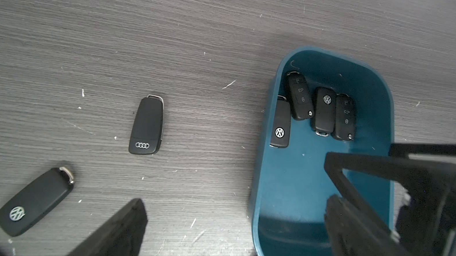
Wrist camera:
Question: Someone sees this photo directly on a screen. Which half, right or left, should they look at to find the black Audi-badged key at pixel (147, 126)?
A) right
B) left
Answer: B

Question: After turning the image 90 degrees clockwise, is the black Volkswagen-badged key at pixel (35, 201) above or below the black Audi-badged key at pixel (147, 126)?
A) above
B) below
Answer: A

Question: Which way, left or right, is the correct direction to pan the camera to centre the black Volkswagen-badged key at pixel (35, 201)?
A) right
B) left
Answer: B

Question: If the photo were flipped upside down, which of the black Audi-badged key at pixel (147, 126) or the black Volkswagen-badged key at pixel (35, 201) would end up nearer the top edge?
A) the black Audi-badged key
B) the black Volkswagen-badged key
Answer: B

